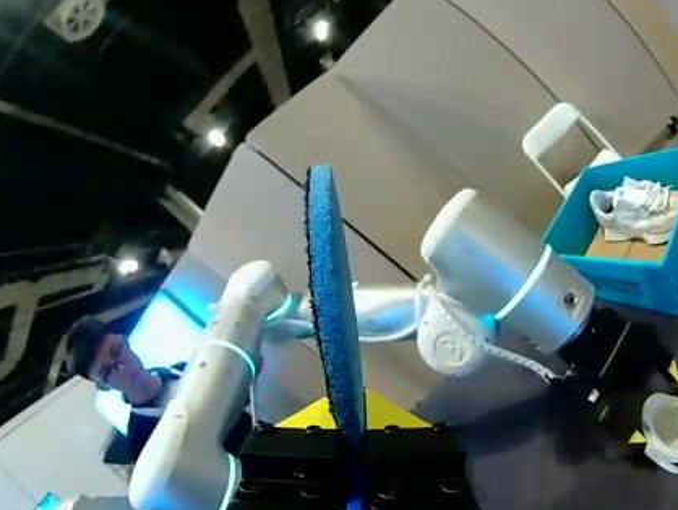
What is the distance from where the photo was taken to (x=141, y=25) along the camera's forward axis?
9.310 ft

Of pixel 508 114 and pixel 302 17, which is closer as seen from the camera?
pixel 508 114

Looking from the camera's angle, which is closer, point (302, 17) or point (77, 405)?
point (77, 405)

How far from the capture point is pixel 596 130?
144.8 cm

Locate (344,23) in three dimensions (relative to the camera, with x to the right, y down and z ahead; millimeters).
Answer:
(45, -3568, 4403)

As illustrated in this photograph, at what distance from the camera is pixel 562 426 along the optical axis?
46.8cm

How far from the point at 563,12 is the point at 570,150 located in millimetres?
893

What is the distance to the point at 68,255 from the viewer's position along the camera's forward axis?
453.2 cm

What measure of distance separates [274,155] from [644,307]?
5.171 ft

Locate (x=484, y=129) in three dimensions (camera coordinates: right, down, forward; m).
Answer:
(0.842, -0.746, 1.783)

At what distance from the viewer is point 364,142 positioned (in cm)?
176.0

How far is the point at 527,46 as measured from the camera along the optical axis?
1517mm

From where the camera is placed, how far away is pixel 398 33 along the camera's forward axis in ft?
5.495

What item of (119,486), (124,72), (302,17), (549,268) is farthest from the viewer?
(302,17)

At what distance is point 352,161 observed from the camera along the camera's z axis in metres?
1.717

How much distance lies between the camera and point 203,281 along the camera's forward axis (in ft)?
6.446

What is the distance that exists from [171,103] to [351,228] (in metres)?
4.321

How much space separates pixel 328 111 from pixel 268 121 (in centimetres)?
33.6

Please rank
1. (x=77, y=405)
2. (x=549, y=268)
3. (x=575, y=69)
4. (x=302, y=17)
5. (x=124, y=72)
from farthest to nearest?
1. (x=302, y=17)
2. (x=124, y=72)
3. (x=77, y=405)
4. (x=575, y=69)
5. (x=549, y=268)

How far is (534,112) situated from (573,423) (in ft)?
6.076

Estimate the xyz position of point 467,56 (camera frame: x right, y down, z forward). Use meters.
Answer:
(0.734, -1.168, 1.648)

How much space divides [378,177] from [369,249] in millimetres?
384

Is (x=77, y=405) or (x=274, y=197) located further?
(x=77, y=405)
